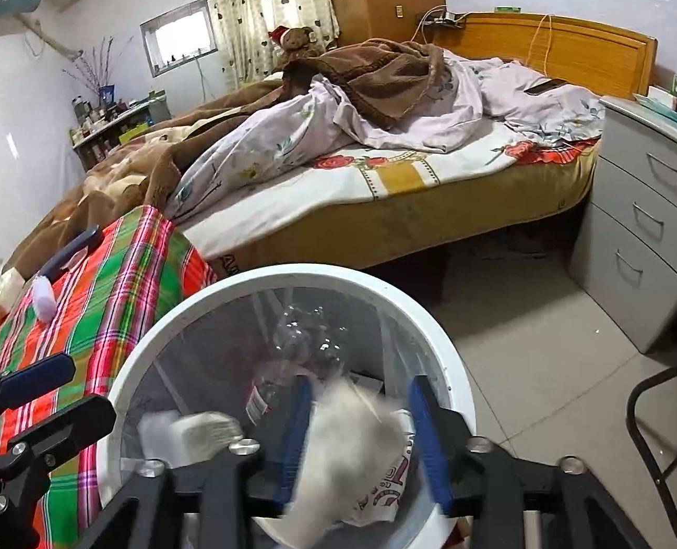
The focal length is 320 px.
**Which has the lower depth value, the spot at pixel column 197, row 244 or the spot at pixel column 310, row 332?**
The spot at pixel column 310, row 332.

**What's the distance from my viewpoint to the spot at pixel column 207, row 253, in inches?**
21.8 inches.

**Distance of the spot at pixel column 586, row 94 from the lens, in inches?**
24.5 inches.

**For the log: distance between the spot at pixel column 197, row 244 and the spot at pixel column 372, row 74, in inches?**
25.1 inches.

